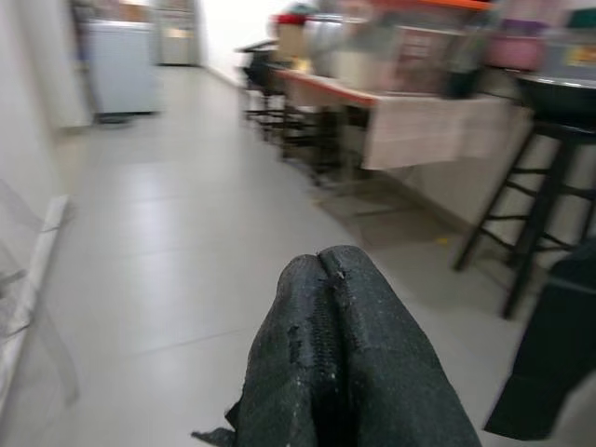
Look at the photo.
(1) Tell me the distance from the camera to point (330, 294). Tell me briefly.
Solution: About 0.074 meters.
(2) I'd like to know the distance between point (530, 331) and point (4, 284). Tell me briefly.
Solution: Just about 1.181 meters.
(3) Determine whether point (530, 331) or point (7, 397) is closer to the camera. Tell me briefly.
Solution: Should be point (530, 331).
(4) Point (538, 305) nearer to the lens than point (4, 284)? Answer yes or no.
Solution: Yes.
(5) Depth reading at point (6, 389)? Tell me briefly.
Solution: About 0.903 meters from the camera.
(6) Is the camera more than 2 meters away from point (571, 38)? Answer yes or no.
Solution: No.
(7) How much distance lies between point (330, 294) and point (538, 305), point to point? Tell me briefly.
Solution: Roughly 0.741 meters in a straight line.
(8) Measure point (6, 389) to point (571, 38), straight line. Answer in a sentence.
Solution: The distance is about 1.698 meters.
